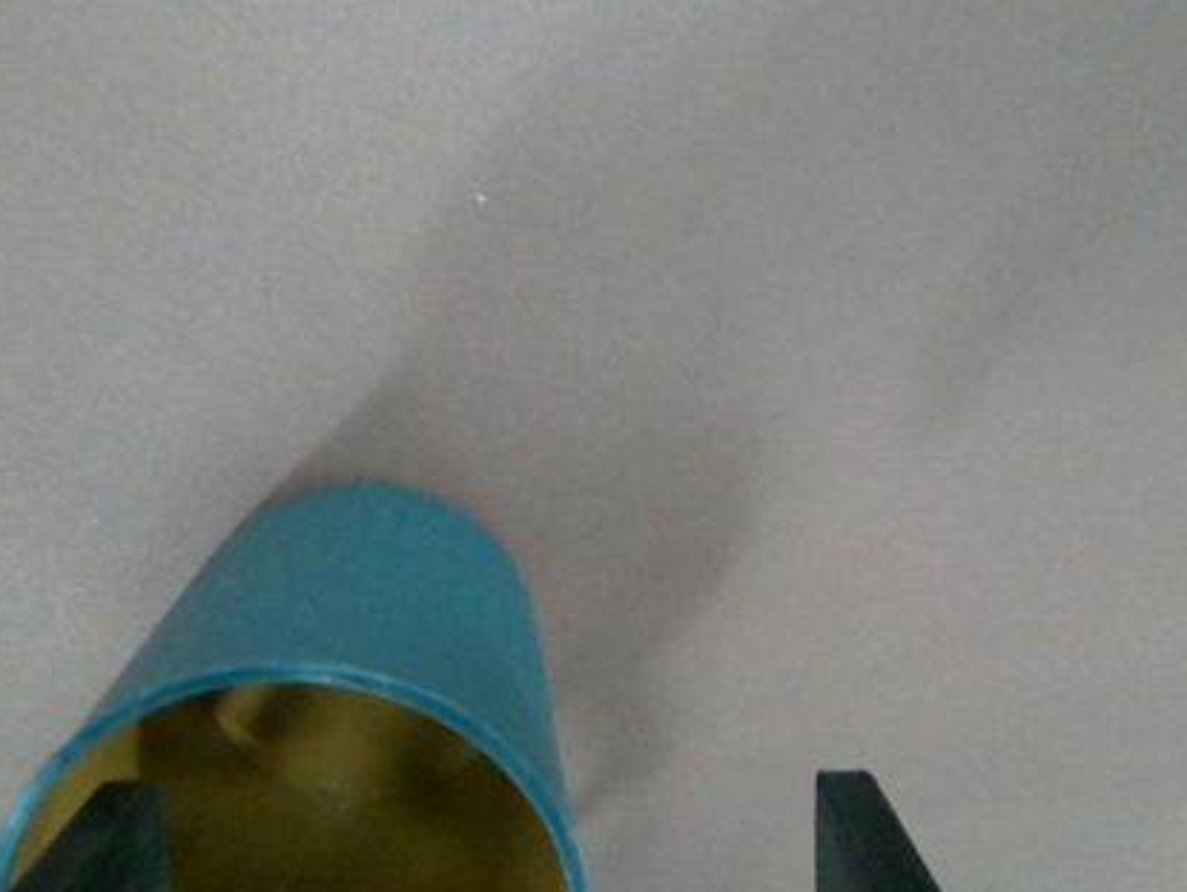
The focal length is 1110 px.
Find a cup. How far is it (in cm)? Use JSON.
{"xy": [336, 721], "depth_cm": 24.0}
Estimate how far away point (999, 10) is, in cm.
22.5
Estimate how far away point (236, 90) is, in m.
0.218
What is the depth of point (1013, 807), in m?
0.261
